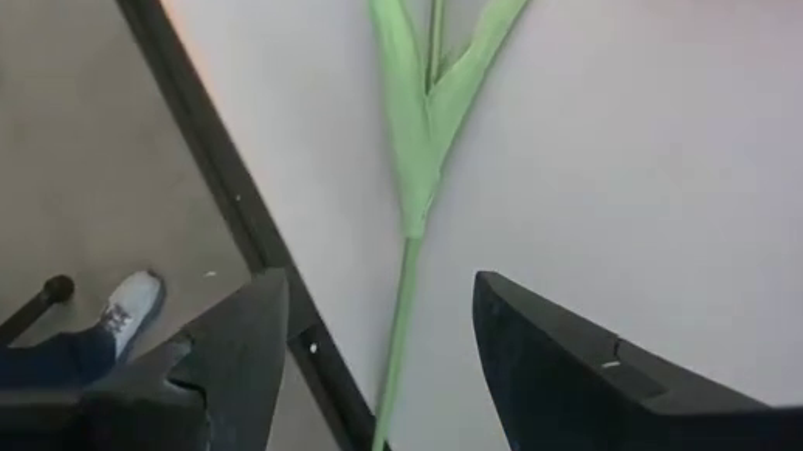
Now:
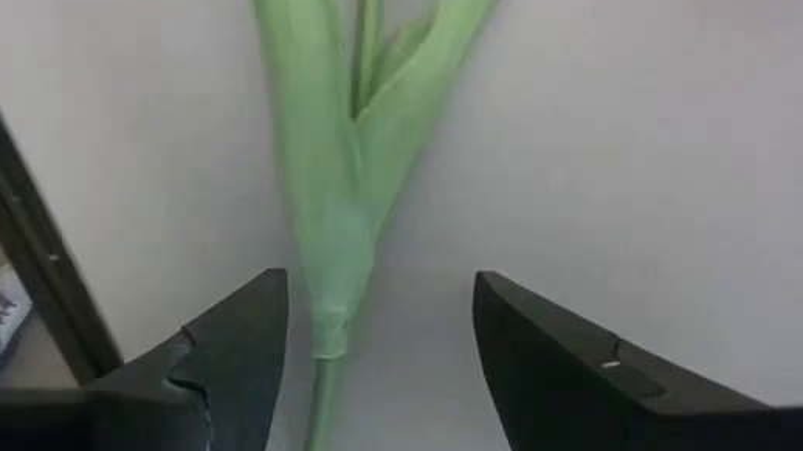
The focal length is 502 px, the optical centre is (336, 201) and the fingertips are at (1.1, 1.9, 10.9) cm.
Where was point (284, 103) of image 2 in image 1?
[390, 80]
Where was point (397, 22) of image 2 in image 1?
[454, 41]
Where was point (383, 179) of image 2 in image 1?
[443, 133]
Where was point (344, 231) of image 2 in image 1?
[422, 162]
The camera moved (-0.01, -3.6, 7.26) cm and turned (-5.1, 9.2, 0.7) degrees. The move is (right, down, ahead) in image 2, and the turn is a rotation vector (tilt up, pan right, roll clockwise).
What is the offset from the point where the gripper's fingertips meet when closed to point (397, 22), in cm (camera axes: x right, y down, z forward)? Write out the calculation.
In image 1: (454, 41)
Lens distortion: small
Without the rotation = (454, 41) rotated by (5.1, -9.2, -0.7) degrees = (372, -6)
Disparity in y = -6 − 22 = -28 px
Pixels from centre = -6 − 201 = -207 px
Depth = (focal length × move down − pixels from centre × move ahead) / disparity = (502 × (-3.6) − (-207) × 7.26) / (-28) = (-1807.2 − (-1502.82)) / (-28) = -304.38 / (-28) = 10.9 cm
Right of the camera = (x − centre x) × depth / focal length = (397 − 336) × 10.9 / 502 = 1.3 cm
Down from the camera = (y − centre y) × depth / focal length = (22 − 201) × 10.9 / 502 = -3.9 cm
Offset = (right, down, depth) − fingertips = (1.3, -3.9, 10.9) − (1.1, 1.9, 10.9) = (0.2, -5.8, 0.0) cm
Between the fingers? no
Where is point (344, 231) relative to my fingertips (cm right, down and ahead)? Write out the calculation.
In image 1: (422, 162)
Lens distortion: small
Without the rotation = (422, 162) rotated by (5.1, -9.2, -0.7) degrees = (340, 117)
Disparity in y = 117 − 231 = -114 px
Pixels from centre = 117 − 201 = -84 px
Depth = (focal length × move down − pixels from centre × move ahead) / disparity = (502 × (-3.6) − (-84) × 7.26) / (-114) = (-1807.2 − (-609.84)) / (-114) = -1197.36 / (-114) = 10.5 cm
Right of the camera = (x − centre x) × depth / focal length = (344 − 336) × 10.5 / 502 = 0.2 cm
Down from the camera = (y − centre y) × depth / focal length = (231 − 201) × 10.5 / 502 = 0.6 cm
Offset = (right, down, depth) − fingertips = (0.2, 0.6, 10.5) − (1.1, 1.9, 10.9) = (-0.9, -1.3, -0.4) cm
Between the fingers? maybe
